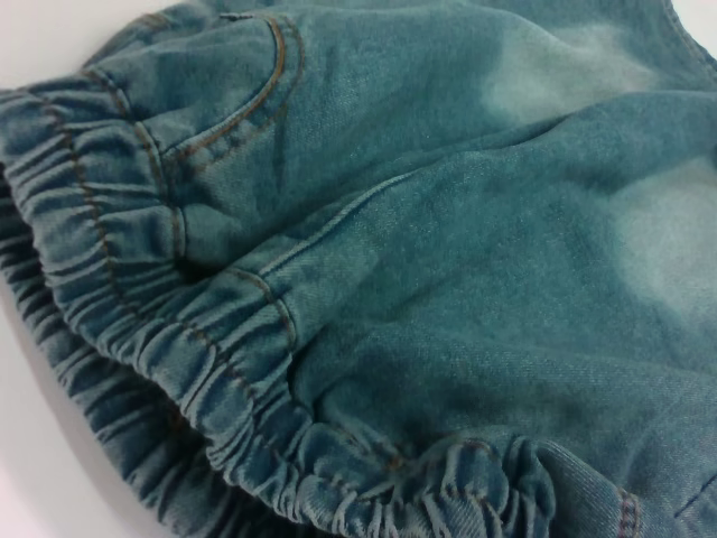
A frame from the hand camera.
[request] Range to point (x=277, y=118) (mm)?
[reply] 228 millimeters.
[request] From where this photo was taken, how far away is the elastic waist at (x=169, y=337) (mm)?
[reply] 190 millimeters.
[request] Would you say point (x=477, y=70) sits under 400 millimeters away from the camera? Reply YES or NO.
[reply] YES.
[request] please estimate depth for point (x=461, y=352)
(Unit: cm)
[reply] 24.0 centimeters.
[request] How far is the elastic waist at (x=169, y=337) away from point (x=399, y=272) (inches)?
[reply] 3.6 inches.
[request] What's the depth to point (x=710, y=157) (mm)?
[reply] 409 millimeters.
